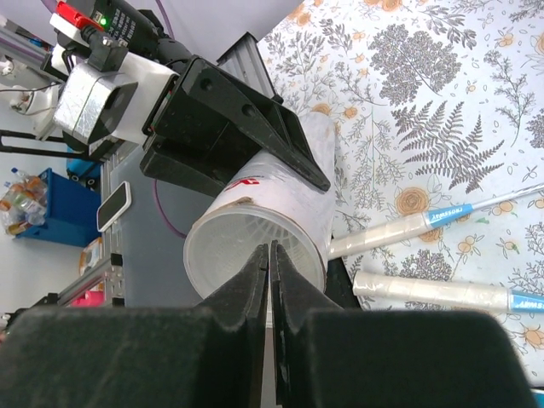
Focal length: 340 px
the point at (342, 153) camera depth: 19.7 in
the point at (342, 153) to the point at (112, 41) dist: 14.4 in
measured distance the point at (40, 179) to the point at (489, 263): 96.3 in
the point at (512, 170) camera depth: 14.3 in
